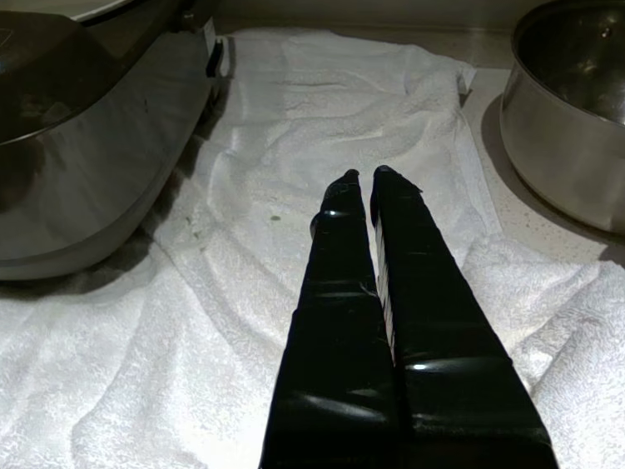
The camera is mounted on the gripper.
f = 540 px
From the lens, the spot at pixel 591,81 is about 54.6 cm away.
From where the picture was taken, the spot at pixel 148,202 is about 41.2 cm away.
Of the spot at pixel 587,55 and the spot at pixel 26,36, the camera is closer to the spot at pixel 26,36.
